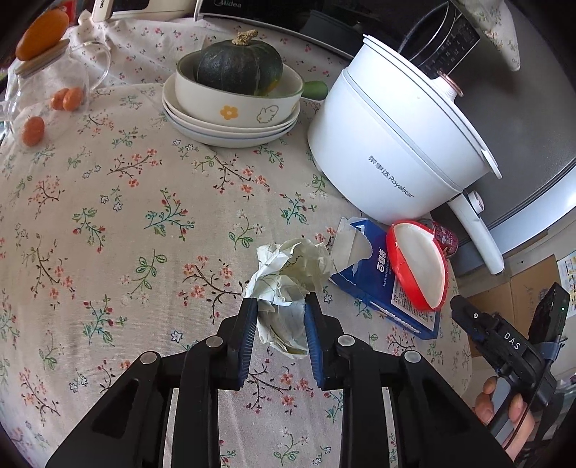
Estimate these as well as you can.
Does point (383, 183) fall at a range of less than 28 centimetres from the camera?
Yes.
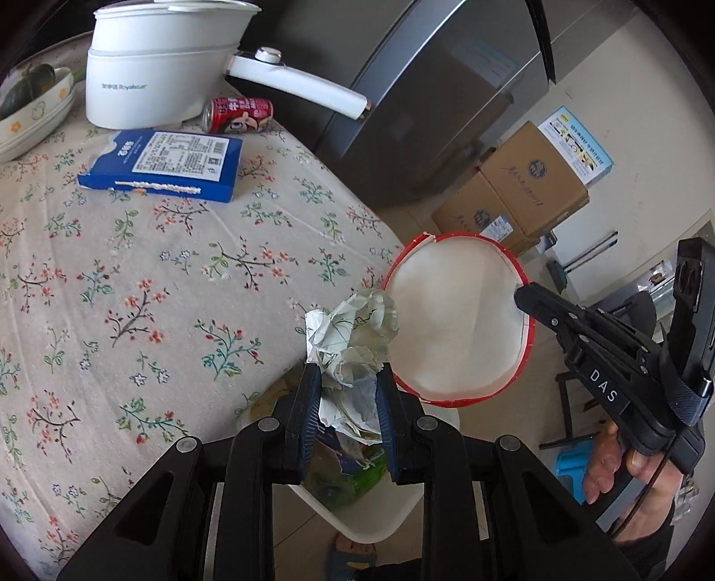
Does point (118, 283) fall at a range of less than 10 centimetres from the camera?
No.
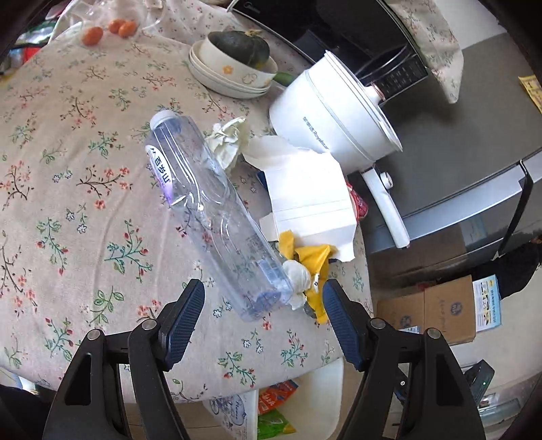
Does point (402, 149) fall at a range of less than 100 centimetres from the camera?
Yes.
